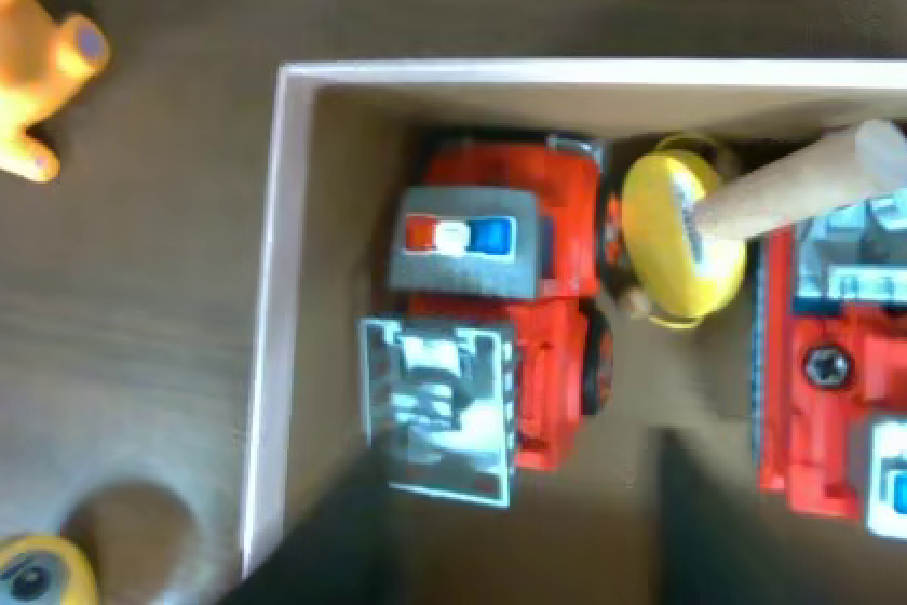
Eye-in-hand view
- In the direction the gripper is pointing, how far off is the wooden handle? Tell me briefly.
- Approximately 6.1 centimetres.
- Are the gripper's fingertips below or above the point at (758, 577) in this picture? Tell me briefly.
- The gripper's fingertips appear above the point at (758, 577) in the picture.
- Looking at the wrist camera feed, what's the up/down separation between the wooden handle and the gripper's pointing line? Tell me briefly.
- It's 2.1 centimetres up.
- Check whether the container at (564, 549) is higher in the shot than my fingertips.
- No.
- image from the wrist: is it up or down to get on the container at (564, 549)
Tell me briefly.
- Down, as the camera sees it.
